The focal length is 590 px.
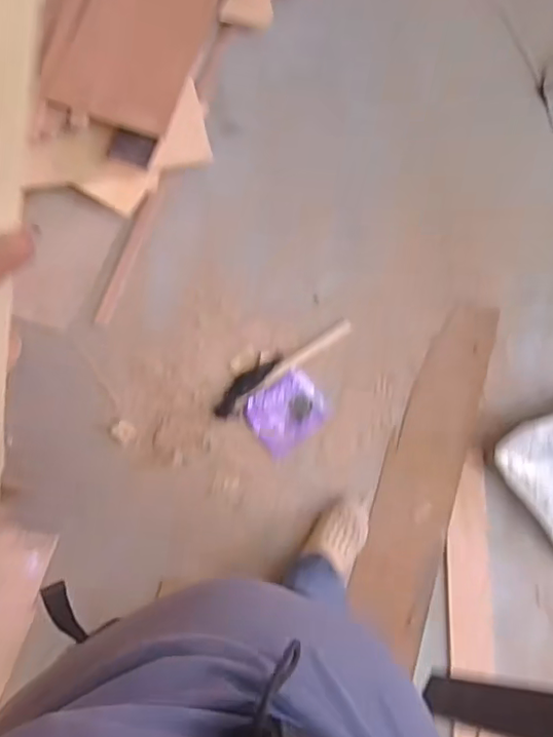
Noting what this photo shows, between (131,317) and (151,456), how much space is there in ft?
1.15

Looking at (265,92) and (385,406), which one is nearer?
(385,406)

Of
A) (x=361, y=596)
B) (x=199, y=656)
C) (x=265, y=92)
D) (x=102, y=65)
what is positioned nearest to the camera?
(x=199, y=656)

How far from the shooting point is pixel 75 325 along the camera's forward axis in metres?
1.46

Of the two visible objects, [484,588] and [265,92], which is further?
[265,92]

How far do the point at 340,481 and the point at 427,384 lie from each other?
0.32 m

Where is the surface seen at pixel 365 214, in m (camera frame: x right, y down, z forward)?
(0.223, -0.389, 1.475)

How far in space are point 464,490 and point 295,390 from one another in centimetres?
45.4

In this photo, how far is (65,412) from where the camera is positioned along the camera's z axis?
1.43 metres

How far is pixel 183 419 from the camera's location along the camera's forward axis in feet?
4.58

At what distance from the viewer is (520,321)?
1.43 m

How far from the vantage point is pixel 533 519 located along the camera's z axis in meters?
1.35

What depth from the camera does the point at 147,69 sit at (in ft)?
4.70

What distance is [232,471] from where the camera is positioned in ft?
4.54

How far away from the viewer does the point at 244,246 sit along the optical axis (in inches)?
60.12

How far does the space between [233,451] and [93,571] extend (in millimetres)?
445

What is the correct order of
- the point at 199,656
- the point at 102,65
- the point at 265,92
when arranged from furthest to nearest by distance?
1. the point at 265,92
2. the point at 102,65
3. the point at 199,656

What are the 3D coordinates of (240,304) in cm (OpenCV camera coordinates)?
(-9.2, -16.2, 147.9)

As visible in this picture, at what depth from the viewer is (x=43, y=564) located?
130.6 centimetres

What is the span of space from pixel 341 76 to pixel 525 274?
69.0cm

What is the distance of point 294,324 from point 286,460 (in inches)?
13.21

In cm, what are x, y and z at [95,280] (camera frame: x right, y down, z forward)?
(-45.7, -22.1, 147.8)
